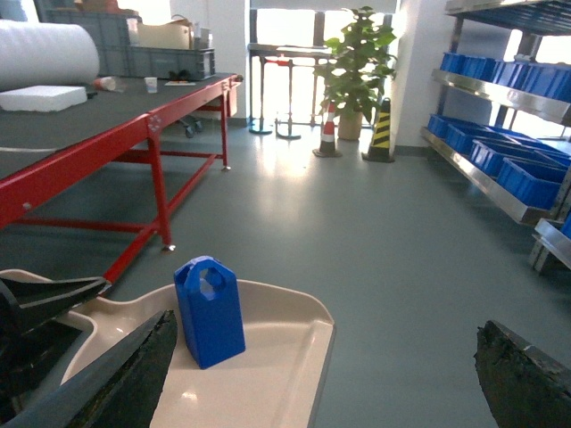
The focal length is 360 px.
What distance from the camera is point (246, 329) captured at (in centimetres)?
34.9

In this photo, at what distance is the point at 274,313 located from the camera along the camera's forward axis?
0.35 meters

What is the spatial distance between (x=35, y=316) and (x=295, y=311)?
21.6 centimetres

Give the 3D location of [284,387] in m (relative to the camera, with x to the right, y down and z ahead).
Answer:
(-0.006, 0.138, 0.294)

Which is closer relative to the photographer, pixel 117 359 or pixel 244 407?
pixel 117 359

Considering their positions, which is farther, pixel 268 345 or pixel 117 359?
pixel 268 345

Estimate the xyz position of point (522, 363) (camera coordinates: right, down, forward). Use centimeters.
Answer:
(5.1, 3.2, 7.9)

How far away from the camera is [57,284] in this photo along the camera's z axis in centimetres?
30.0

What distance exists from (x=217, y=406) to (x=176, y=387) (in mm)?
41

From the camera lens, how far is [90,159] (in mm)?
1203

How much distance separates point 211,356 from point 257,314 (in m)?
0.06

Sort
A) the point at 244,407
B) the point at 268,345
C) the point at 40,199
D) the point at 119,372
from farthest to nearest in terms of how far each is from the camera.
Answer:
the point at 40,199 → the point at 268,345 → the point at 244,407 → the point at 119,372

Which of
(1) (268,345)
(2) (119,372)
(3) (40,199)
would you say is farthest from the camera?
(3) (40,199)

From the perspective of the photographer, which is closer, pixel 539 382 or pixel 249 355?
pixel 539 382

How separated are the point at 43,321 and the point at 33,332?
0.02 meters

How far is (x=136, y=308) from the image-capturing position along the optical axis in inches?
12.32

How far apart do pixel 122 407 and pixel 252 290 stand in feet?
0.91

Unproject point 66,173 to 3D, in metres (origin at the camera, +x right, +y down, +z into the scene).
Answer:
(-0.695, -0.148, 1.090)

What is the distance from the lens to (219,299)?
0.30m

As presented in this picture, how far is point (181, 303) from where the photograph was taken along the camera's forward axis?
0.997ft

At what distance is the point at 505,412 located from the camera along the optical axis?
8.2cm

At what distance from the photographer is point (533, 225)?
1898 mm
